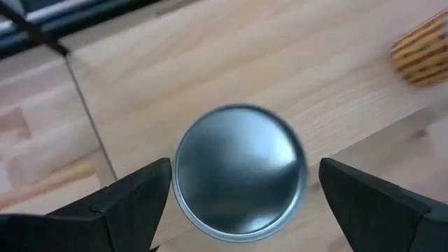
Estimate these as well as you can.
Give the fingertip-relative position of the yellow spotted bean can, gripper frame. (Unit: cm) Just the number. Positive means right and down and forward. [16.6, -5.4, 12.0]
